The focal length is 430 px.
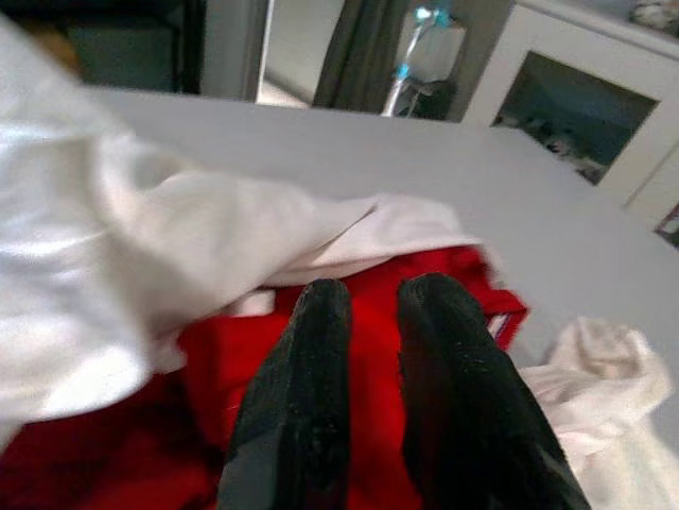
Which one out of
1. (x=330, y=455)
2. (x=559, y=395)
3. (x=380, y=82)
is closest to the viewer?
(x=330, y=455)

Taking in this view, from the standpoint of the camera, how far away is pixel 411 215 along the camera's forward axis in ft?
0.990

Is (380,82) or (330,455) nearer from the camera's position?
(330,455)

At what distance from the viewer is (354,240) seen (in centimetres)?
25.4

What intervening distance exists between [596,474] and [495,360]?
215 mm

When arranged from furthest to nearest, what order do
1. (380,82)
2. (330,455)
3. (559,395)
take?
(380,82), (559,395), (330,455)

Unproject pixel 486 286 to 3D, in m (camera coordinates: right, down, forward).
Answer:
(0.107, 0.025, 0.307)

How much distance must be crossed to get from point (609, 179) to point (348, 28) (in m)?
0.823

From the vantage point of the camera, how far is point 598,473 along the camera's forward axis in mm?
224

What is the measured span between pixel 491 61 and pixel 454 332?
96.4 cm

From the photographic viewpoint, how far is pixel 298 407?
2.35 inches

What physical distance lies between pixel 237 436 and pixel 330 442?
15 millimetres

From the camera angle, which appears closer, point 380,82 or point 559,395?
point 559,395

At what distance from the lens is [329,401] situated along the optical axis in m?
0.061

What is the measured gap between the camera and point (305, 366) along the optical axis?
0.066 m

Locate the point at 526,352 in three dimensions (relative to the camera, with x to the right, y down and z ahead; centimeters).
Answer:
(14.1, 7.5, 32.0)

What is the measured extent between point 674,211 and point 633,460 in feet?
2.599

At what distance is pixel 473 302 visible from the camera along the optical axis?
86mm

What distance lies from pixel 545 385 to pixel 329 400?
0.697 feet

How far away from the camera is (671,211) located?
830mm

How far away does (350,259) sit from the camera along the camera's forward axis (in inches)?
9.57

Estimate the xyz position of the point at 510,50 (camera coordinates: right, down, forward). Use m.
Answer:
(0.352, -0.410, 0.867)
